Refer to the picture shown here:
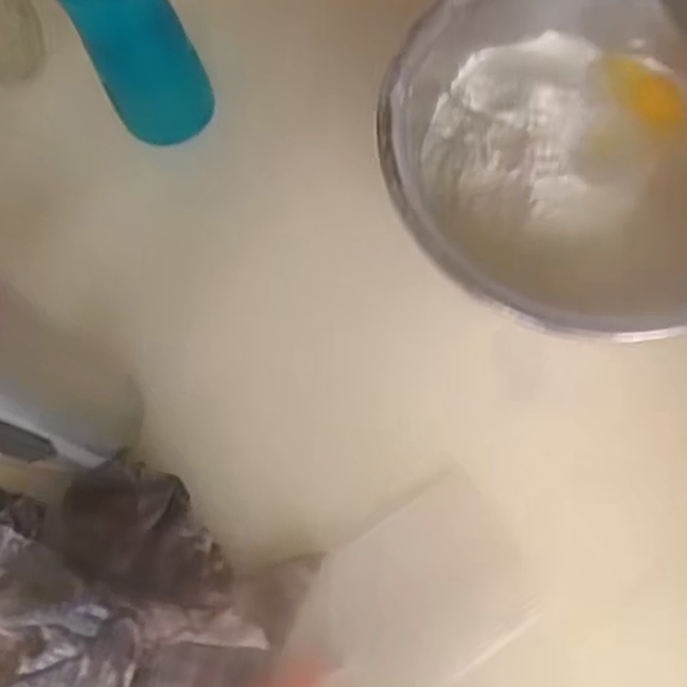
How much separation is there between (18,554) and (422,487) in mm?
258

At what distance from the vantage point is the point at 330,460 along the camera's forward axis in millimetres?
619

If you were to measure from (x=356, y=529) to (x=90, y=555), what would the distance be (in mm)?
169

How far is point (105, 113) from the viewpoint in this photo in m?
0.672

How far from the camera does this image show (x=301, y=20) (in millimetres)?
661

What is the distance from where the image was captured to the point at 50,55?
671 millimetres

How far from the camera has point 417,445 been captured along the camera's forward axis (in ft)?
2.007

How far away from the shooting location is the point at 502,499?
0.598 meters

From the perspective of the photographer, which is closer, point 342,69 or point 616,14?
point 616,14

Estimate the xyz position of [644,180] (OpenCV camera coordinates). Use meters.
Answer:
(0.217, -0.117, 0.599)

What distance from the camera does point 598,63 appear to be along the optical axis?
0.627 meters

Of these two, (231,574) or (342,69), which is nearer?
(231,574)

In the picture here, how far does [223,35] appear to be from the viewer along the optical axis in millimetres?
655

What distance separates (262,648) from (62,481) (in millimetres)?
178

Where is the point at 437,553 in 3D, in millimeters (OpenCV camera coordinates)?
(64, 141, 586)

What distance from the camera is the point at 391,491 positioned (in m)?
0.600

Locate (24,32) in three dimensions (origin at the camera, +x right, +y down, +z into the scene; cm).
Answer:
(-24.2, -23.7, 66.3)

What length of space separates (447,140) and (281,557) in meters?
0.312

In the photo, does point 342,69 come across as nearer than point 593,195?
No

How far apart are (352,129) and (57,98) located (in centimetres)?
23.0

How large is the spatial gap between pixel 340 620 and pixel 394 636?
3.7 cm
